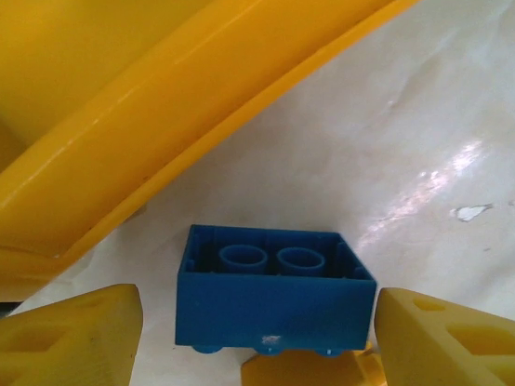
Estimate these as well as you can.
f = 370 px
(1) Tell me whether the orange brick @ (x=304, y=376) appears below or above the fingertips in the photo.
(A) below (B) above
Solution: (A)
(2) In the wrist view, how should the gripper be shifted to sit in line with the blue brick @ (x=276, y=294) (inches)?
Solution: 0.2 inches to the right, 0.3 inches up
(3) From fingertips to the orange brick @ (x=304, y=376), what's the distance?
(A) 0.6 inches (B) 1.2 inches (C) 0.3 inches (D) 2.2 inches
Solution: (B)
